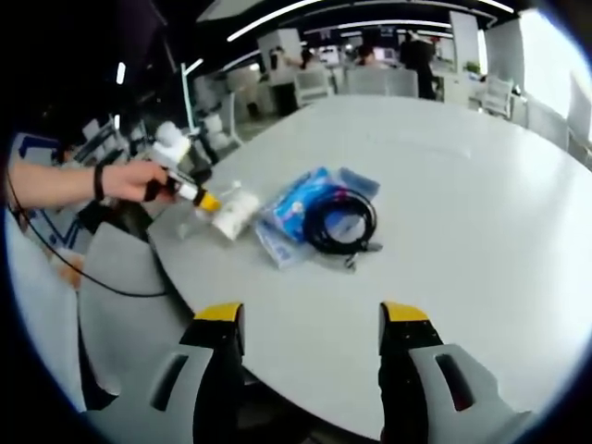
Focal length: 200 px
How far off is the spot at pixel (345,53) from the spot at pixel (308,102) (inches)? 58.8 inches
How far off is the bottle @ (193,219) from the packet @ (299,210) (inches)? 11.0 inches
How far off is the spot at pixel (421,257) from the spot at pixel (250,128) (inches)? 152.2 inches
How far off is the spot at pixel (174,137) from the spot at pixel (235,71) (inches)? 175.0 inches
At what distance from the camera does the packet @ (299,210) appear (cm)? 30.0 centimetres
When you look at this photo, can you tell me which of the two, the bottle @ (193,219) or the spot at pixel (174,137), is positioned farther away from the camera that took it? the bottle @ (193,219)
